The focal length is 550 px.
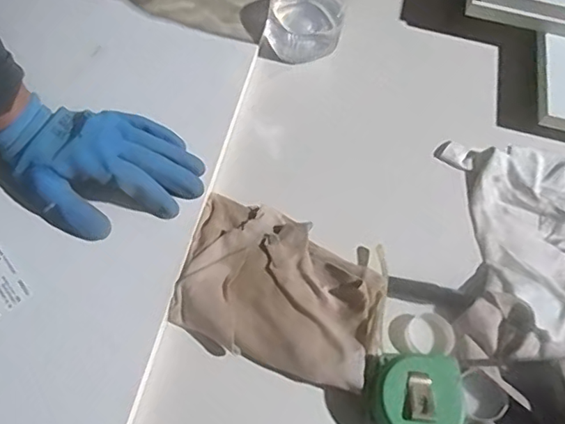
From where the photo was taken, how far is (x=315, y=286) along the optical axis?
486 mm

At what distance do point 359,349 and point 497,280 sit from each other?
138mm

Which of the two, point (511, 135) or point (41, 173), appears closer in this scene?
point (41, 173)

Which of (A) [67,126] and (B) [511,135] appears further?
(B) [511,135]

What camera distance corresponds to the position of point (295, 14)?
0.597m

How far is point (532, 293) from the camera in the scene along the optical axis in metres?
0.501

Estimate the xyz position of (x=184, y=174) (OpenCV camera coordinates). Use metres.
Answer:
(-0.089, -0.034, 0.487)

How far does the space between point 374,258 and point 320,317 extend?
7.9 centimetres

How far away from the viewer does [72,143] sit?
0.450 m

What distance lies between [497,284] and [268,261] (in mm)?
195

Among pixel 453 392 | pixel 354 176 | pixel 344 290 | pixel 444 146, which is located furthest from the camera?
pixel 354 176

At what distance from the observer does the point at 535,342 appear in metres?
0.476

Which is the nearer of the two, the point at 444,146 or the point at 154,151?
the point at 154,151

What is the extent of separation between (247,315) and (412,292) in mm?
146

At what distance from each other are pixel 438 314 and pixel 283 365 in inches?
5.51

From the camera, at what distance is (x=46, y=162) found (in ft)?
1.469

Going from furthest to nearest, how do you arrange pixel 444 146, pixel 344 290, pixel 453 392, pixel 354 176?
pixel 354 176 > pixel 444 146 > pixel 344 290 > pixel 453 392

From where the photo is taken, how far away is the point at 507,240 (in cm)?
53.9

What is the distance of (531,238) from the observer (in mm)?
543

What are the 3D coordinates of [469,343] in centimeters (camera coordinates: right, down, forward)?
(15.2, 10.6, 48.7)

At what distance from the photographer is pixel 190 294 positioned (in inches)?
18.05

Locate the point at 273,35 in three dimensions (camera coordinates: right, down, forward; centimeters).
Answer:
(-1.1, -20.1, 60.7)

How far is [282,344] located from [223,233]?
0.108 meters
